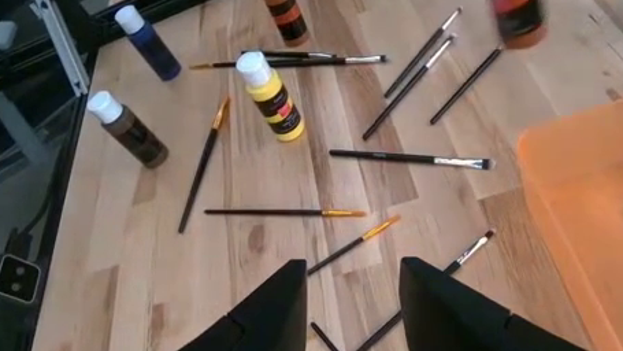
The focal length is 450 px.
Give me the range from the camera to point 578,213. In inches, please. No need to be exact. Say it as you would aloud.
Thirteen inches.
If you measured straight from point 123,23 to point 578,213 with a ruler, what would you get? In inches, please. No need to be exact. Say it as you would aloud.
Twenty inches.
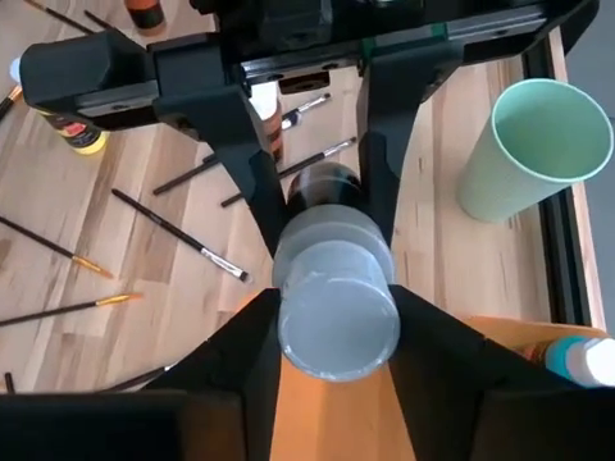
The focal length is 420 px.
Give me the range from the camera to point 390,229. In inches, please. No need to be exact. Say it as you would aloud.
Six inches.
If you measured straight from point 57,258 to point 390,229 with a ruler, what would you get? In inches, please. No need to be exact. Say it as you would aloud.
Twelve inches.
